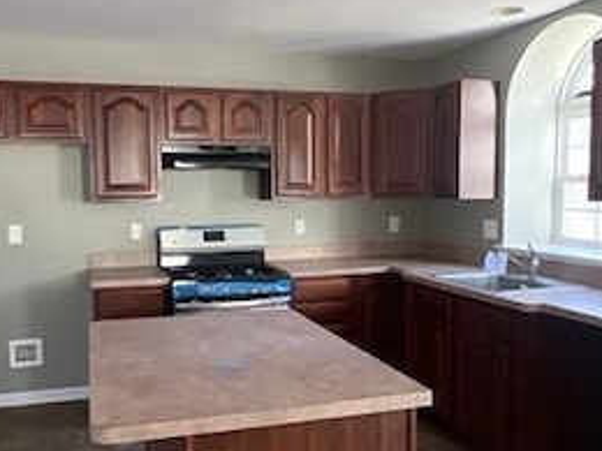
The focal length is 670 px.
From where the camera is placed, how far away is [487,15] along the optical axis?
12.6ft

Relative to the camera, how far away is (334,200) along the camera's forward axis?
193 inches

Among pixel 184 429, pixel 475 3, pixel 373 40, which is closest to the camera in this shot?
pixel 184 429

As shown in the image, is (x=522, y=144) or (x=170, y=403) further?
(x=522, y=144)

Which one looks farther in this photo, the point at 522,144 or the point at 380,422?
the point at 522,144

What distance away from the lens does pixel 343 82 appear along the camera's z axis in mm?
4947

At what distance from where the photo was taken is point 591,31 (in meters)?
3.94

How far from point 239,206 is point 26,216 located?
4.65 ft

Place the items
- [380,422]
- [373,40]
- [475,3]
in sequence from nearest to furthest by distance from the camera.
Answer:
[380,422] < [475,3] < [373,40]

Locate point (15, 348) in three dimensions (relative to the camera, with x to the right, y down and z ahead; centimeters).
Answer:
(-188, 81, 419)

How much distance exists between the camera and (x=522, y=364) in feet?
10.3

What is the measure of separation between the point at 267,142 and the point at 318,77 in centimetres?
75

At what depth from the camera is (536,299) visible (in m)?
3.14

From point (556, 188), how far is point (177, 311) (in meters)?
2.44

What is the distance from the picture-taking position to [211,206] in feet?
15.1

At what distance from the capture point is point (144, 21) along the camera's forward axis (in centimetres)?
377

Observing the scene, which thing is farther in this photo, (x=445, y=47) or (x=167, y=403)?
(x=445, y=47)

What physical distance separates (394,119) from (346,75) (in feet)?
1.95

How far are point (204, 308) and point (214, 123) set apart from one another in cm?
122

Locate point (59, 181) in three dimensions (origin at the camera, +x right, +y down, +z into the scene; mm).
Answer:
(-1586, -280, 4255)

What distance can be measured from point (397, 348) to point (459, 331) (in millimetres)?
747

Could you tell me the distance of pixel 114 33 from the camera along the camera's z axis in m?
4.04

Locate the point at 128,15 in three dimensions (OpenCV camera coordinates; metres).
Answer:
(-0.94, -1.13, 3.61)
